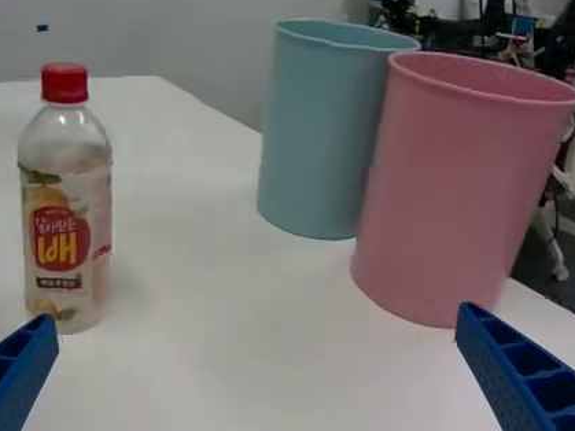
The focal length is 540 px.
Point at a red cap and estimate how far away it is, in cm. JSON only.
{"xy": [56, 83], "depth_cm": 36.3}
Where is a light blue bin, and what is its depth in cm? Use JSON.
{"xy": [321, 117], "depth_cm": 55.6}
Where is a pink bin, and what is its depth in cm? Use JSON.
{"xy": [457, 172], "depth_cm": 43.2}
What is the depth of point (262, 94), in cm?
209.0
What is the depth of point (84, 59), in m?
1.641
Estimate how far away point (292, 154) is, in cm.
58.8
